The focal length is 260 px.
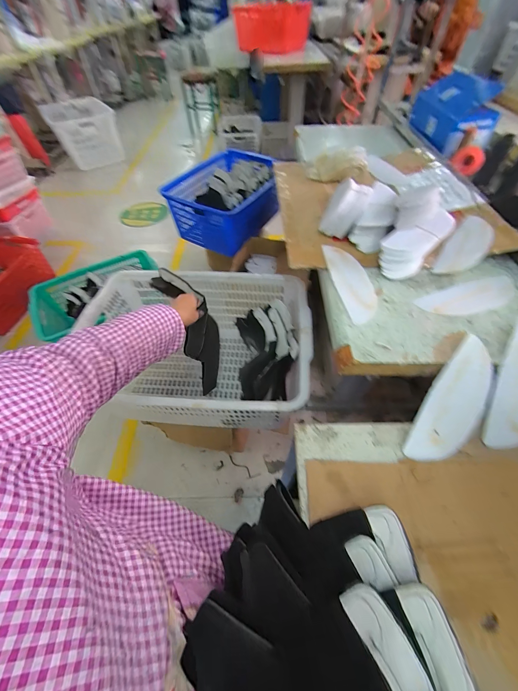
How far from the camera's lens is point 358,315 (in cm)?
46.4

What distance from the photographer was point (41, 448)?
0.214 m

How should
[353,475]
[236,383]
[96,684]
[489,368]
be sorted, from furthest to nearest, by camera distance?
[236,383], [489,368], [353,475], [96,684]

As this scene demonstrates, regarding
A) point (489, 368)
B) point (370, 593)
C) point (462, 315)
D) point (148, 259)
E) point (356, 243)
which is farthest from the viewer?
point (148, 259)

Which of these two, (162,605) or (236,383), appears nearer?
(162,605)

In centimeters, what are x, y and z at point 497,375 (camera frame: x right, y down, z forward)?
(36.9, 4.6, 40.5)

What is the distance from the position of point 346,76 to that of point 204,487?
114.94 inches

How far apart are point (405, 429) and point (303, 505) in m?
0.197

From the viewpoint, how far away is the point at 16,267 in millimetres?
1520

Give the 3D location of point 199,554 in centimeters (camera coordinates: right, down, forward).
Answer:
(-8.1, 28.3, 35.5)

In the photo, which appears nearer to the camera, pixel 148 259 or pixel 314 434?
pixel 314 434

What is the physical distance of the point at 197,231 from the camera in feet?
4.207

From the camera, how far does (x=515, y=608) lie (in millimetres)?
280

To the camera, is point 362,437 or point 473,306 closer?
point 362,437

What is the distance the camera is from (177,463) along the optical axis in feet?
3.245

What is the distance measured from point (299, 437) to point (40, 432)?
31.6cm

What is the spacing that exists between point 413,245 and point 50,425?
624mm

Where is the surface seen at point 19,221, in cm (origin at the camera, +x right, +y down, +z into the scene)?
(-170.4, -88.2, 186.3)

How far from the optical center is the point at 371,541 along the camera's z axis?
0.276 m

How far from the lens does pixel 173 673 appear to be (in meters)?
0.219

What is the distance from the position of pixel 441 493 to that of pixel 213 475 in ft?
2.650

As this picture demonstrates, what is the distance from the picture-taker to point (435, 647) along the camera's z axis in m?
0.219

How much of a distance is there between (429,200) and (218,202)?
41.43 inches
